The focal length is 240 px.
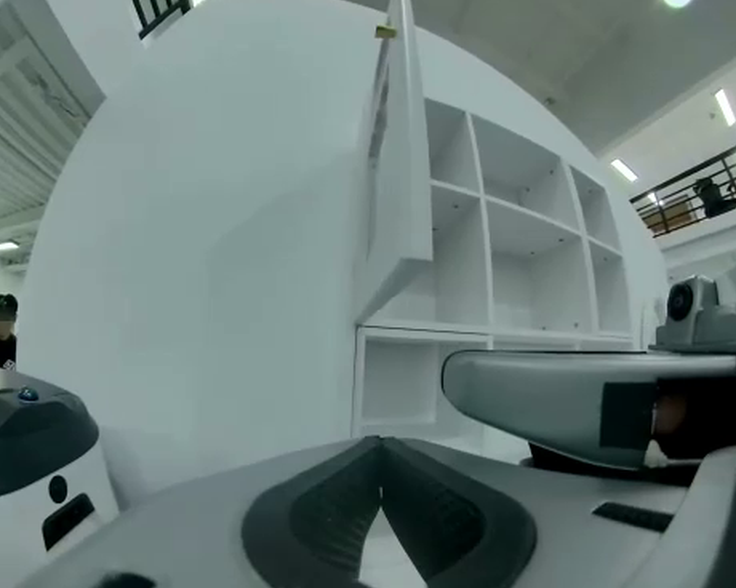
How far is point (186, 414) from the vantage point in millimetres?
516

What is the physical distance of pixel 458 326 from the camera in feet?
1.45

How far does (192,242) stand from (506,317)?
3.337 feet

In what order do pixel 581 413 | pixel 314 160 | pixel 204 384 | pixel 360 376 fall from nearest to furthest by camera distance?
pixel 581 413
pixel 360 376
pixel 204 384
pixel 314 160

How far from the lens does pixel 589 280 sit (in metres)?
0.57

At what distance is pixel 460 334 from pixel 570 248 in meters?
0.56

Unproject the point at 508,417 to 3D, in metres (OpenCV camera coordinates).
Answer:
(0.043, 0.038, 0.062)

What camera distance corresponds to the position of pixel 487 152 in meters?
0.74

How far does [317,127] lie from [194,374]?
2.901ft

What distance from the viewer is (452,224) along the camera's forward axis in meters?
0.66

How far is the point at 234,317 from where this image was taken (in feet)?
1.97

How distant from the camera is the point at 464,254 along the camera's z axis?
58.2 centimetres

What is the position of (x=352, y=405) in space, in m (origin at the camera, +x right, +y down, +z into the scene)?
(-0.028, 0.194, 0.394)

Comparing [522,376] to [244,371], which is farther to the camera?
[244,371]

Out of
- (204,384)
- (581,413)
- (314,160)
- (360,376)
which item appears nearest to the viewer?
(581,413)

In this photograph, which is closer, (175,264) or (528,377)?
(528,377)

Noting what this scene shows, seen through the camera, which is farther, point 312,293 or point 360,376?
point 312,293

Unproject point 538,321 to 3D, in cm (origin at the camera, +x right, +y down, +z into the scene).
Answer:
(60.5, 8.9, 74.4)

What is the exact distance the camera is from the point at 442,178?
73.7 cm

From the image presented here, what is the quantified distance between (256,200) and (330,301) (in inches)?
15.15

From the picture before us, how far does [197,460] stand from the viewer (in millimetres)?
489

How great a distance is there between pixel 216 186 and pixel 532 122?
1639 mm

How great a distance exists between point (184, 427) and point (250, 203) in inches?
26.10
